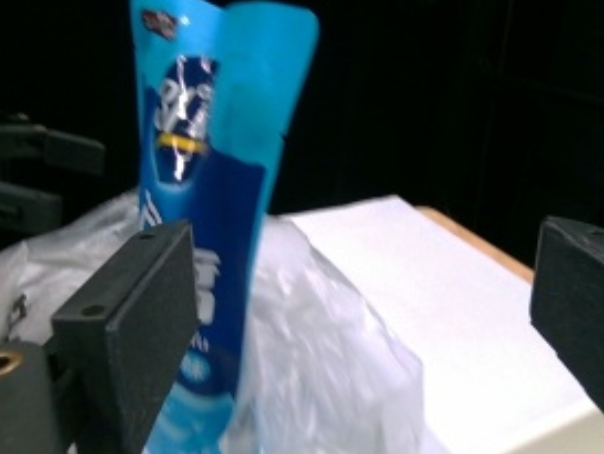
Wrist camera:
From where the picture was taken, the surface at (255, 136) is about 16.7 cm away.
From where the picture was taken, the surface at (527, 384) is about 36.8 cm away.
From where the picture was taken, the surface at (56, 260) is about 32.9 cm away.
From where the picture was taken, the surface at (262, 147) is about 16.6 cm away.
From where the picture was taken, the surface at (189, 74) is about 23.2 cm away.
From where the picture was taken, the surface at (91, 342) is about 6.7 cm away.
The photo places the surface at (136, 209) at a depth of 36.7 cm.
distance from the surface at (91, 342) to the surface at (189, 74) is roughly 19.0 cm
